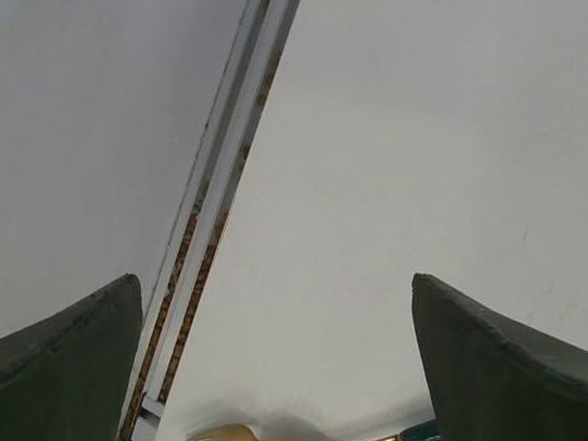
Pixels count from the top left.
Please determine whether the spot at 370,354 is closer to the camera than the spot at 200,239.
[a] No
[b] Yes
b
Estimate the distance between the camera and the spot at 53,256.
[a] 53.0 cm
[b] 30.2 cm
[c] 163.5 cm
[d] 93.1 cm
b
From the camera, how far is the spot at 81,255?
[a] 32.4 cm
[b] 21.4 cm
a
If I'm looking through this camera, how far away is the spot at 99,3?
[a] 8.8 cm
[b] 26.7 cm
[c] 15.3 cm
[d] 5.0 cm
b
